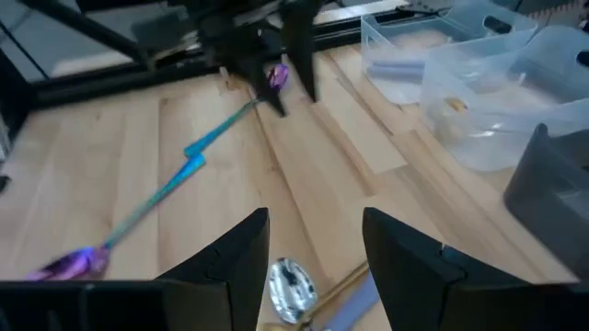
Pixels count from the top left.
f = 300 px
**Question:** In the end effector frame, what up/down move lines me up with the silver bowl seen at (294, 281) (mm)? Use signs: + is up.
**Answer:** -112

**Question:** find the forward offset of the silver bowl seen at (294, 281) from the fingertips along the approach axis
Measure in mm.
**Answer:** 93

